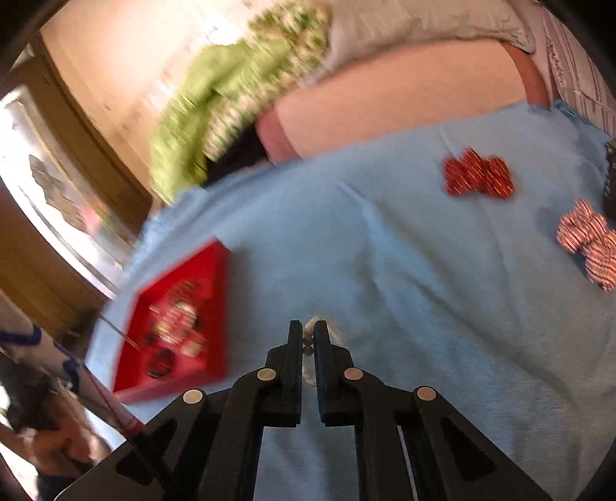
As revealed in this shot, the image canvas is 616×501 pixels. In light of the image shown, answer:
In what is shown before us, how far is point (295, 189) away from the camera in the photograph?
433 mm

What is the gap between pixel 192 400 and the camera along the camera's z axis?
61mm

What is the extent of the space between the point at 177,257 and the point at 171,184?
1.136 feet

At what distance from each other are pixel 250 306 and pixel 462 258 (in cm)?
23.9

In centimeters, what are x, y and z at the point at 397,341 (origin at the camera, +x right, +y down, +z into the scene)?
(7.4, 5.9, 17.0)

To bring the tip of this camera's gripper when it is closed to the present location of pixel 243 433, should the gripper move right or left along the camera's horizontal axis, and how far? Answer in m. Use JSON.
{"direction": "left", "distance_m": 0.017}

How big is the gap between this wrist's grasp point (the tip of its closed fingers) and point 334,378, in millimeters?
52

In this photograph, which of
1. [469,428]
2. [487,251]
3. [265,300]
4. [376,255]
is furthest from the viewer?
[265,300]

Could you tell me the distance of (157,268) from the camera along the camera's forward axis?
0.499 metres

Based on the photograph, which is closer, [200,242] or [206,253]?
[206,253]

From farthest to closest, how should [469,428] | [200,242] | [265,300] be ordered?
[200,242] → [265,300] → [469,428]

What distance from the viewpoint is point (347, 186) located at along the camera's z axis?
0.354 meters

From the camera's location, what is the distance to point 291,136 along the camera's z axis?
53.2 centimetres

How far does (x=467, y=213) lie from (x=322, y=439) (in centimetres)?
25.7

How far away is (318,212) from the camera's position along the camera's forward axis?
0.342 m

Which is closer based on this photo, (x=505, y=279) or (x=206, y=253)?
(x=505, y=279)

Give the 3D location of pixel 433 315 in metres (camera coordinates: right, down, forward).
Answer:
(0.104, 0.039, 0.167)

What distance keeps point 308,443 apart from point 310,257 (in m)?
0.204

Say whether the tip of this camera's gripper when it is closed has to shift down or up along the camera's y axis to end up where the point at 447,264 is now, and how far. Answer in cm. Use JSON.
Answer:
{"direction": "up", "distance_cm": 3.7}

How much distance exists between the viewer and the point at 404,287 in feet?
0.648

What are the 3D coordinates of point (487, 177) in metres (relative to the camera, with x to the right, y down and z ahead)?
(0.204, -0.098, 0.190)

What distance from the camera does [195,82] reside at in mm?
492

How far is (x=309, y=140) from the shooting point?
1.717 ft

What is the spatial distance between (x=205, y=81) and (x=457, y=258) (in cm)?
73.6

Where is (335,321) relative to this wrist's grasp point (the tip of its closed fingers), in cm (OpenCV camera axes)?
(2.8, 1.5, 8.1)

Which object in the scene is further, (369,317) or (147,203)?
(147,203)
